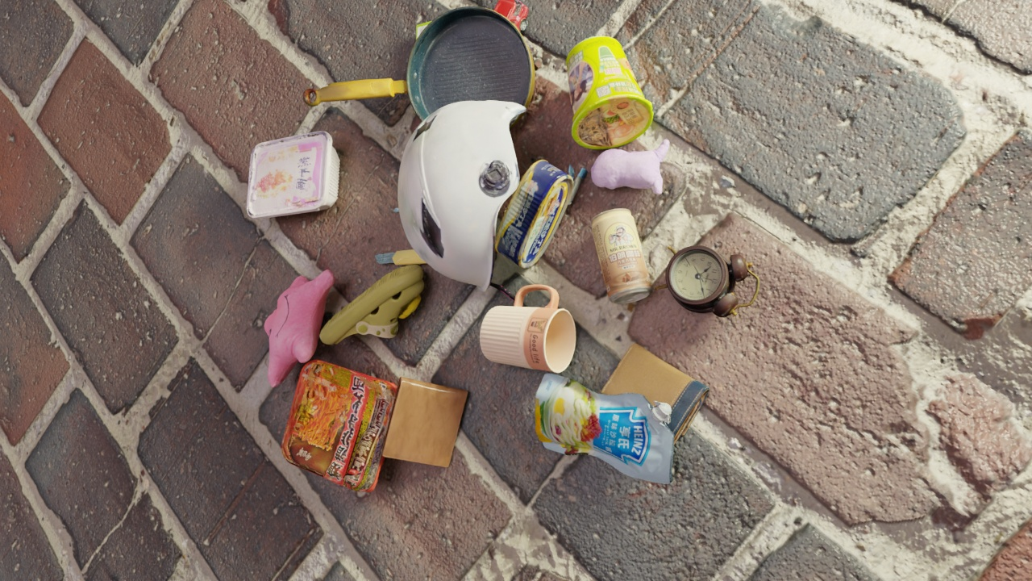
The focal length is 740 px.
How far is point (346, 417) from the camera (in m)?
1.073
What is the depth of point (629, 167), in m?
0.985
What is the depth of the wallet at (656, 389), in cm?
94.0
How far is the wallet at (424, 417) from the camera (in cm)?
105.2
